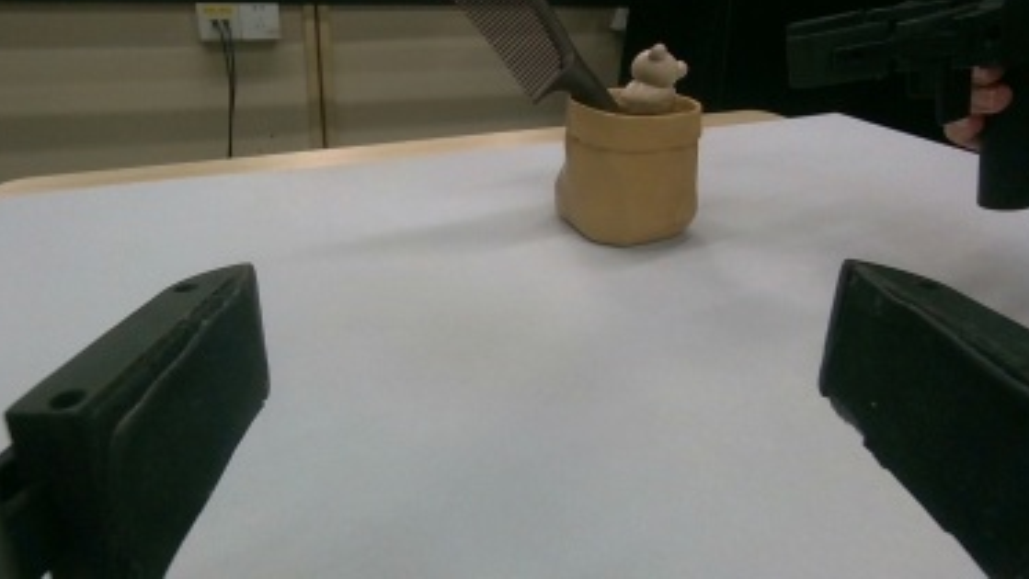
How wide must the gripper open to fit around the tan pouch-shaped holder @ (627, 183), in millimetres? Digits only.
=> 77
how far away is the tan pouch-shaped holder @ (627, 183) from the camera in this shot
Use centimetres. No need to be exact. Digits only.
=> 33
